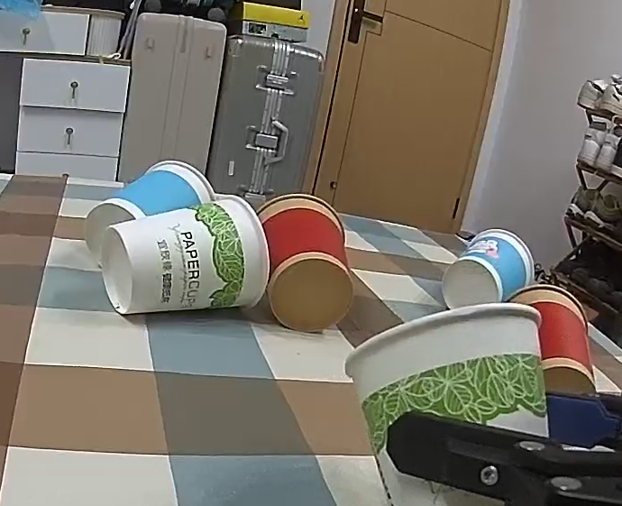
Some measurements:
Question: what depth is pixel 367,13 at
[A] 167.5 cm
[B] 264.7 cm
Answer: B

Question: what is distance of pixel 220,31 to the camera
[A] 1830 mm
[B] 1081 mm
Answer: A

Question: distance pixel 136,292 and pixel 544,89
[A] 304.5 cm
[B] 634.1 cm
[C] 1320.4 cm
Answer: A

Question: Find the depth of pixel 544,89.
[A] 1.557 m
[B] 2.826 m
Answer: B

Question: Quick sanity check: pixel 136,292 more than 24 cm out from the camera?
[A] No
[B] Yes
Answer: B

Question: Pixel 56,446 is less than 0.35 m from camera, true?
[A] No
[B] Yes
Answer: B

